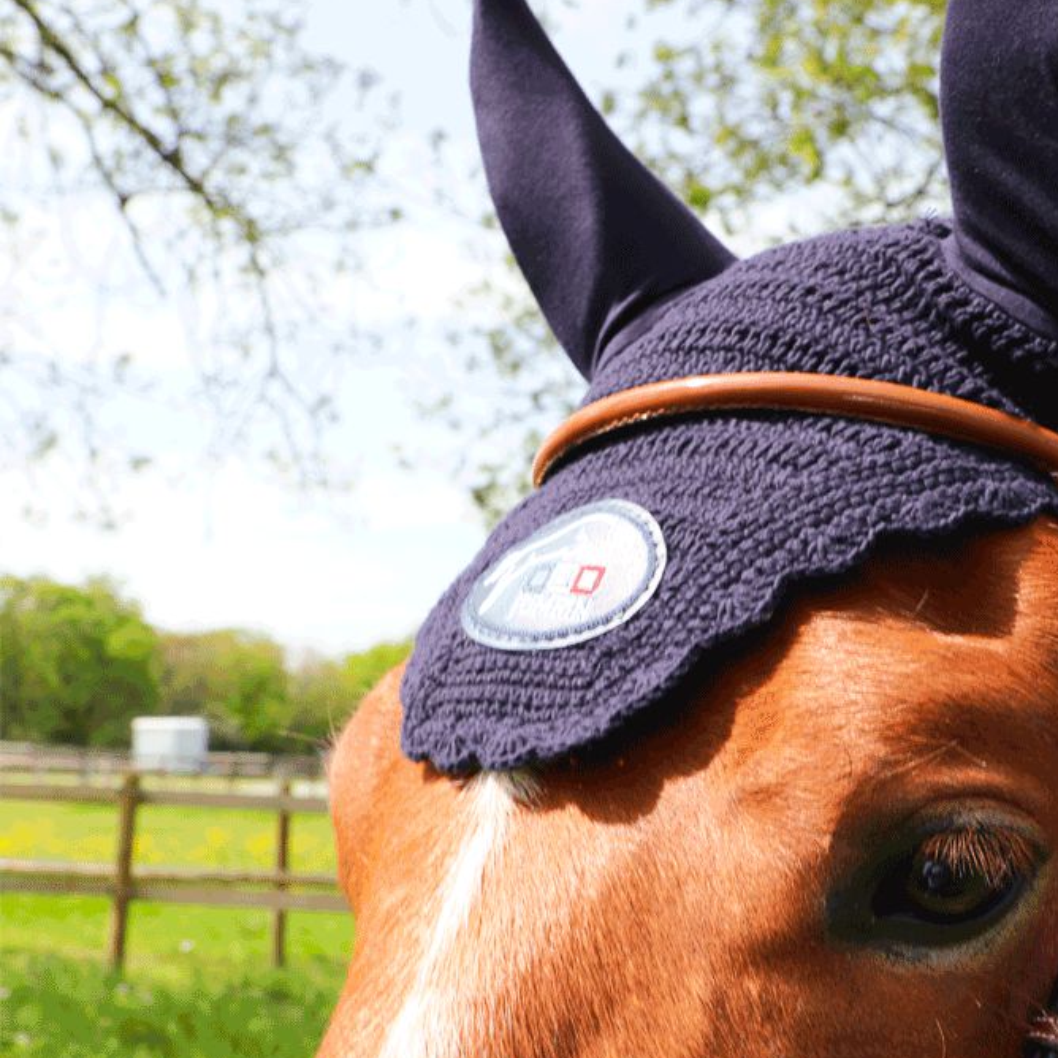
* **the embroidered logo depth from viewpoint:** 28.5 inches
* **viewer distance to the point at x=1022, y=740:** 27.0 inches
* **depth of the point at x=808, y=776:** 26.0 inches
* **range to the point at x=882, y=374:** 29.6 inches
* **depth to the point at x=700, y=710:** 27.0 inches
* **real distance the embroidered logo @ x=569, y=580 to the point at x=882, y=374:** 5.1 inches
